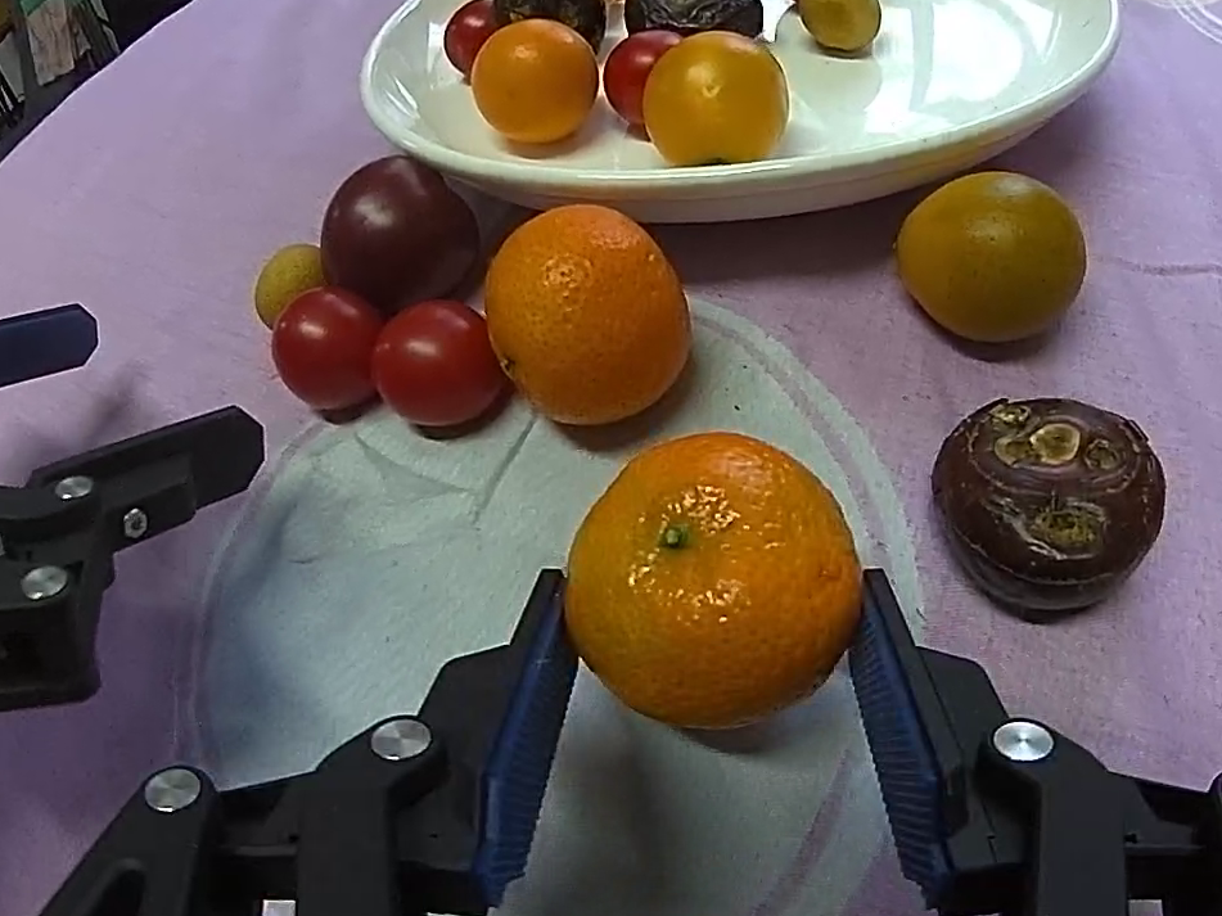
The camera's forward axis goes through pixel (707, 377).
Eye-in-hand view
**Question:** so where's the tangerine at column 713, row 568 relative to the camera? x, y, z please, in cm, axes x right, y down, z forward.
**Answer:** (0.0, 2.3, 9.9)

